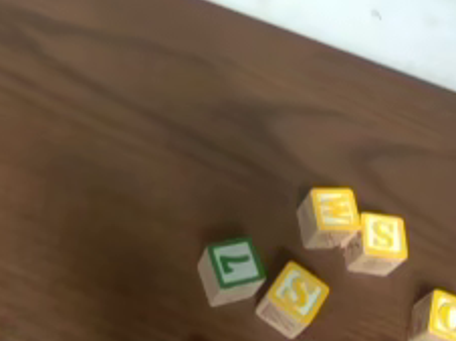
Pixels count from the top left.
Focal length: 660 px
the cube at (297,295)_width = 1.3 in.
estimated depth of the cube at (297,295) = 15.6 in.
